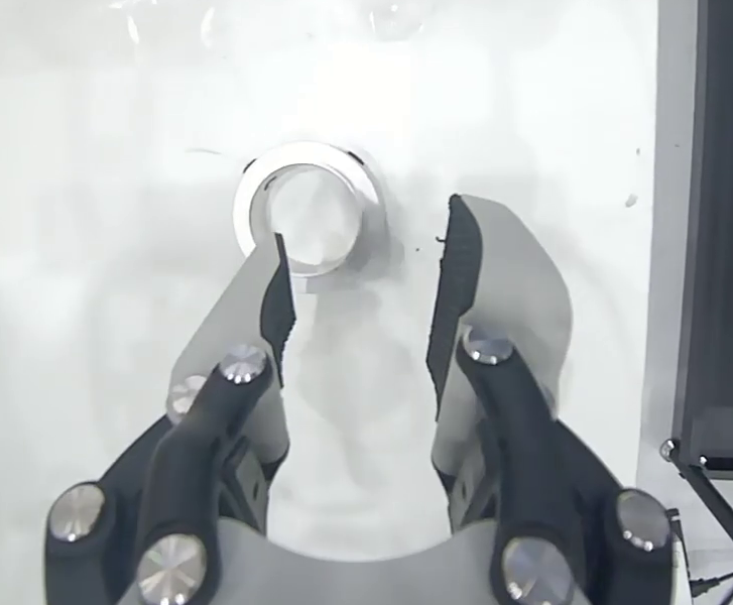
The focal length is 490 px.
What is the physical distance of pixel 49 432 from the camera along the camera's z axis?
20.2 centimetres

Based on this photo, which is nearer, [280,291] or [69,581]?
[69,581]

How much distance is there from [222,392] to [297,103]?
0.104 m

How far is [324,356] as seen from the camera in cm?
17.5

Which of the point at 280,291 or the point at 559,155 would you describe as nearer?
the point at 280,291

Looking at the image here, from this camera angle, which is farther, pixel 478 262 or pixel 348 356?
pixel 348 356

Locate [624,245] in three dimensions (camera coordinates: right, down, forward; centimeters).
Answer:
(8.1, -1.8, 14.9)

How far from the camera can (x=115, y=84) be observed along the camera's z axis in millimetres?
159

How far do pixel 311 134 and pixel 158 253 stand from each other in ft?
0.231

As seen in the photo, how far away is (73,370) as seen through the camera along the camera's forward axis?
0.630 ft

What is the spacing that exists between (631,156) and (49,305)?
0.703ft

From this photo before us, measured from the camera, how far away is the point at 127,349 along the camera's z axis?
18.6cm

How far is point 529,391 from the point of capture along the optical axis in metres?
0.083

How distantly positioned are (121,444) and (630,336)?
19.5 centimetres

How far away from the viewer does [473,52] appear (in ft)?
0.458

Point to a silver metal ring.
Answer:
(310, 214)

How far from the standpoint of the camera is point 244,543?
6.7 centimetres

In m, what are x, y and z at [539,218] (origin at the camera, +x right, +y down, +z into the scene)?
(0.054, -0.026, 0.151)
